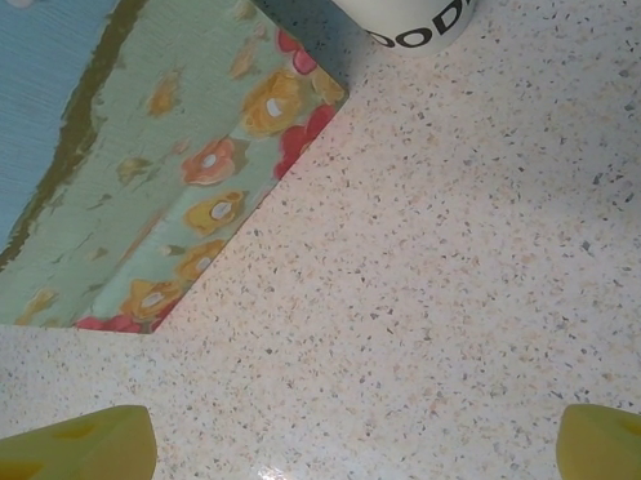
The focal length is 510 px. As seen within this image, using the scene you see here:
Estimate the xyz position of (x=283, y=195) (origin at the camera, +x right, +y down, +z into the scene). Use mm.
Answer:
(-23, -28, 318)

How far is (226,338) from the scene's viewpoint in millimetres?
320

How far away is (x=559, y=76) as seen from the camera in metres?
0.245

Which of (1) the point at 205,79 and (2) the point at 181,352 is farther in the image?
(2) the point at 181,352

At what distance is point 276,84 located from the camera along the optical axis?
26.7 cm

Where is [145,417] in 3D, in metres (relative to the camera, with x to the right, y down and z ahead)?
(-0.031, 0.032, 0.092)

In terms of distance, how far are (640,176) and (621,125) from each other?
26 millimetres

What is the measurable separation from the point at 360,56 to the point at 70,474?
0.937 ft

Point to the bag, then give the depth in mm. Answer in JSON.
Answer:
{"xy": [127, 147], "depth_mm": 236}

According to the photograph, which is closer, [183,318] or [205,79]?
[205,79]

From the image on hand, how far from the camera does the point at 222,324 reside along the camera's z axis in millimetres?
323

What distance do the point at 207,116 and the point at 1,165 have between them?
9.0 centimetres

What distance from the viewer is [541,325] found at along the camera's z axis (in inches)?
8.97

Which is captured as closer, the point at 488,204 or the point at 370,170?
the point at 488,204

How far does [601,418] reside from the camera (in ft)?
0.258

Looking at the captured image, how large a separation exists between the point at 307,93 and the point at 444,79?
76 mm

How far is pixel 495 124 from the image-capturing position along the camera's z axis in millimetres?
257

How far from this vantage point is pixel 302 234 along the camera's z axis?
30.5 cm
